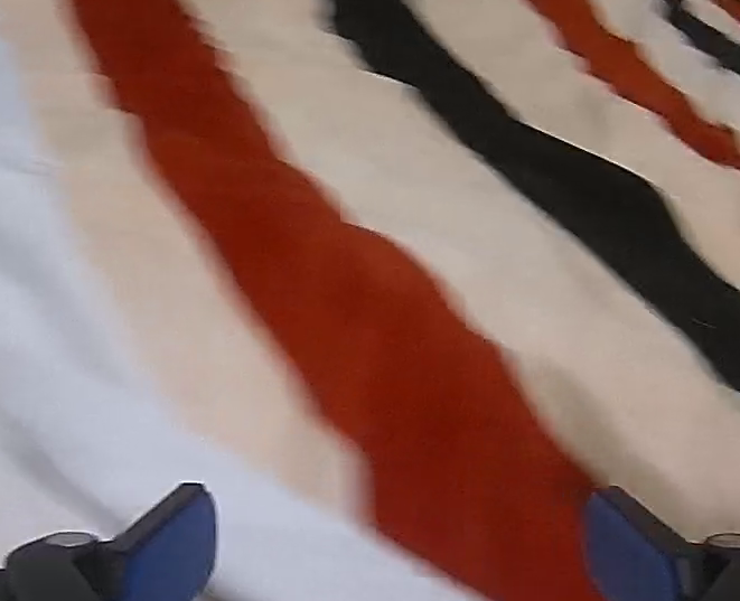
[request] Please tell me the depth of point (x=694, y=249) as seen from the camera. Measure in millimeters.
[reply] 437 millimetres
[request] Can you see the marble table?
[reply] no
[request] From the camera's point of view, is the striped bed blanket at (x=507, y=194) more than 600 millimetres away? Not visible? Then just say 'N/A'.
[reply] no
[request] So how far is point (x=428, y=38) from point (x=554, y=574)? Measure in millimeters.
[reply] 456 millimetres
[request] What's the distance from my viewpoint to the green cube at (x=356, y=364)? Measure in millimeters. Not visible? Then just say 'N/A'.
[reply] N/A
